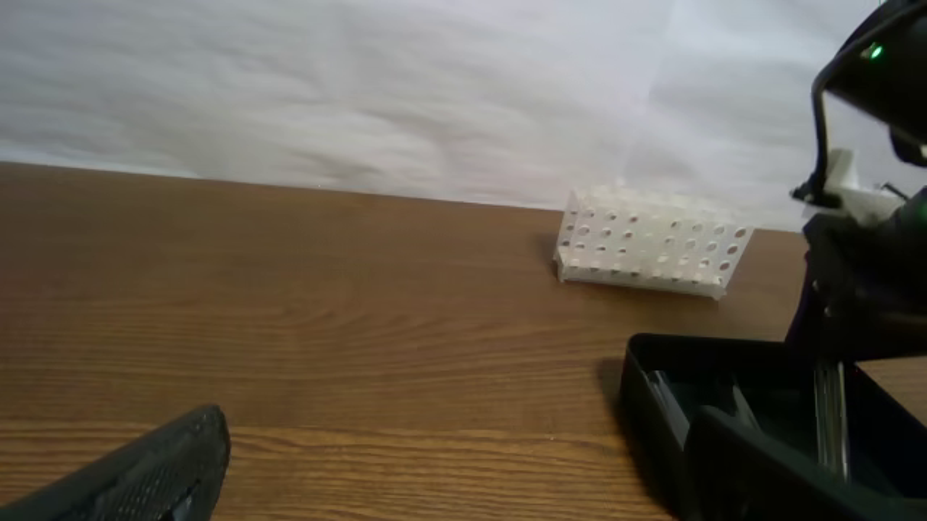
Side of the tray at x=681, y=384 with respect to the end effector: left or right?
Should be right.
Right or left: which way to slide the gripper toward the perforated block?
Right, as far as I can tell.
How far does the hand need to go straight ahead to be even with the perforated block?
Roughly 37.1 cm.
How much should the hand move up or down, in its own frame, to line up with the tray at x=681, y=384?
Shift 17.6 cm down.
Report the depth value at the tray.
The camera is 37.0 cm from the tray.
